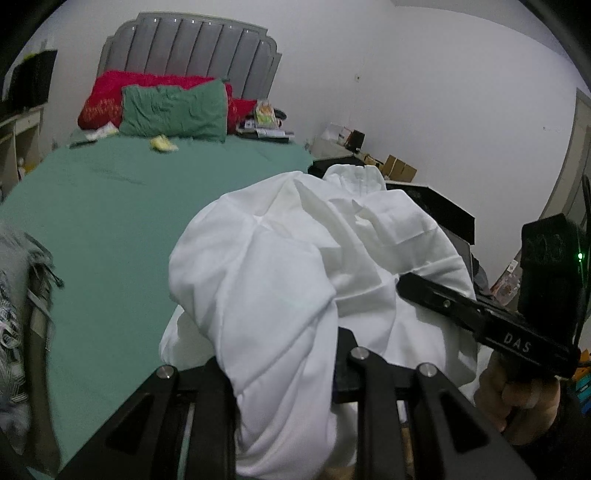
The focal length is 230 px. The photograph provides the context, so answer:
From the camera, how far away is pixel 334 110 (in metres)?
2.21

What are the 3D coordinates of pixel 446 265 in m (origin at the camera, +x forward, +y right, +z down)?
(0.137, 0.112, 0.010)

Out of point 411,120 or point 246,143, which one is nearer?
point 246,143

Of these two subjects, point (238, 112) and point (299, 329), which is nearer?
point (299, 329)

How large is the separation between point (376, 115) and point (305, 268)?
2740mm

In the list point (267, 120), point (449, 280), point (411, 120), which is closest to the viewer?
point (449, 280)

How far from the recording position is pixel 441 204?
1.02 meters

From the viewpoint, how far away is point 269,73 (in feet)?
5.07

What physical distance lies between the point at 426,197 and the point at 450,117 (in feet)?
3.96

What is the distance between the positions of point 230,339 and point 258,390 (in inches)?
0.79

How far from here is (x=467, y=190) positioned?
1427 mm

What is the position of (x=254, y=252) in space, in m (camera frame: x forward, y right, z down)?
(0.095, -0.016, 0.001)

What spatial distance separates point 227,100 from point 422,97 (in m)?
1.87

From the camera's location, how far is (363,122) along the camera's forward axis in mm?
2304

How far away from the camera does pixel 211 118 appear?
0.99 metres

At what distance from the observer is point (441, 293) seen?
0.13 metres

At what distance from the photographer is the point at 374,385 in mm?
64

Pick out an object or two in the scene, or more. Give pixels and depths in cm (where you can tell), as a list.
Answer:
- bed [111, 207]: 42.4 cm
- grey patterned cloth [17, 295]
- green pillow [174, 111]: 90.4 cm
